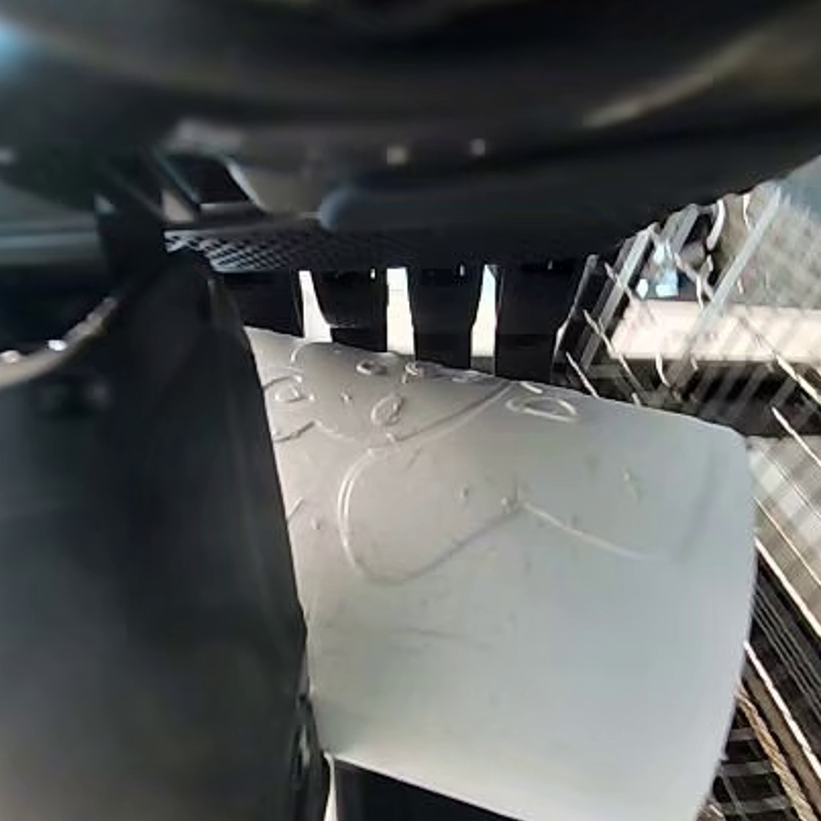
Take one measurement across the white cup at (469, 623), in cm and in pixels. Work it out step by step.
Physical span ≈ 5.8 cm
Edge pixels: (435, 792), (520, 382)
Span in pixels = √((520 − 435)² + (792 − 382)²) = 419 px
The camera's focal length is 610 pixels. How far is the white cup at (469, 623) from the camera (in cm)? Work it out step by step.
Depth = focal length × physical span / span in pixels = 610 × 5.8 / 419 = 8.4 cm
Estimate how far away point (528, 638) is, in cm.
7.5
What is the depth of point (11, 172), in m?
0.05
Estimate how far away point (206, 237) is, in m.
0.09
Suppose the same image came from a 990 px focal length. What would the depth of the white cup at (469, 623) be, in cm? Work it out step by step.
Depth = focal length × physical span / span in pixels = 990 × 5.8 / 419 = 13.7 cm
